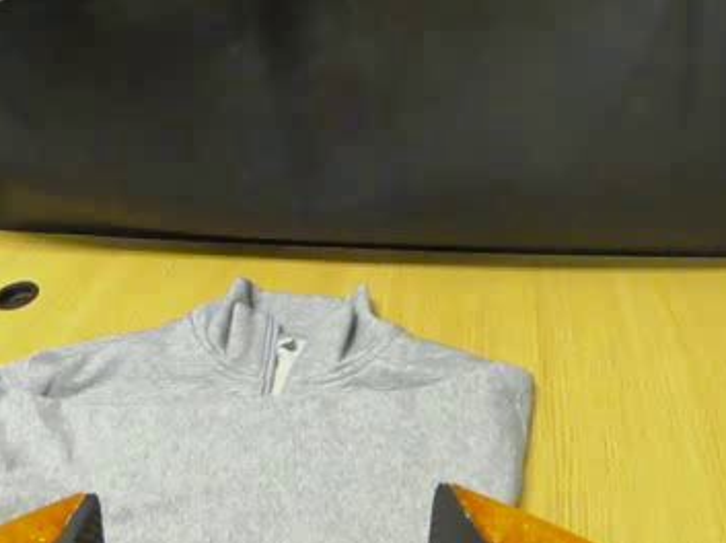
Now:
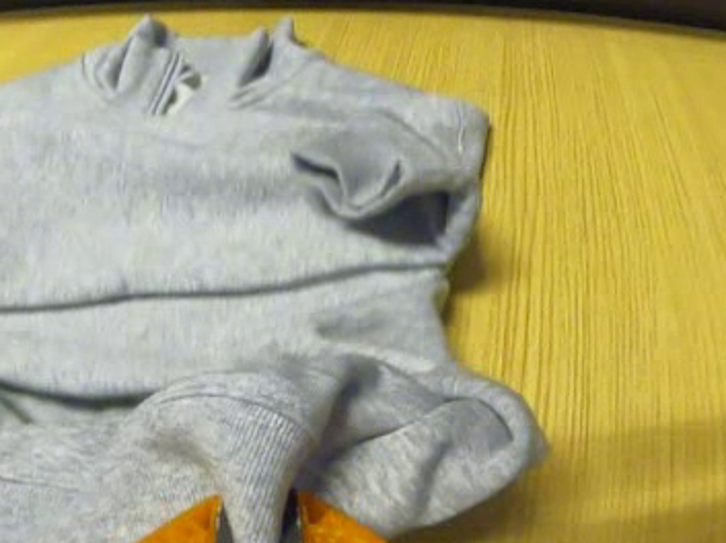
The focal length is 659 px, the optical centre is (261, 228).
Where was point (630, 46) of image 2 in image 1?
[631, 282]
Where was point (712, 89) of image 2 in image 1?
[697, 318]
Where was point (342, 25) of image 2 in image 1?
[400, 283]
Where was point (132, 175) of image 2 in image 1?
[278, 446]
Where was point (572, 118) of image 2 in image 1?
[590, 364]
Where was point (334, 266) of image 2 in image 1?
hidden
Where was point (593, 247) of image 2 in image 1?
[610, 476]
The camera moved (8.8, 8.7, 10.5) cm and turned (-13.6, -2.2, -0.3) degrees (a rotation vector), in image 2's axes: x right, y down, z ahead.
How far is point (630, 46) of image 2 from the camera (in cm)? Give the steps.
Match in image 1: (631, 282)
Lens distortion: too large to triangulate
Estimated depth ≈ 42.8 cm
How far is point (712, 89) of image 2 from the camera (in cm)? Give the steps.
Match in image 1: (697, 318)
Lens distortion: too large to triangulate
Estimated depth ≈ 37.5 cm
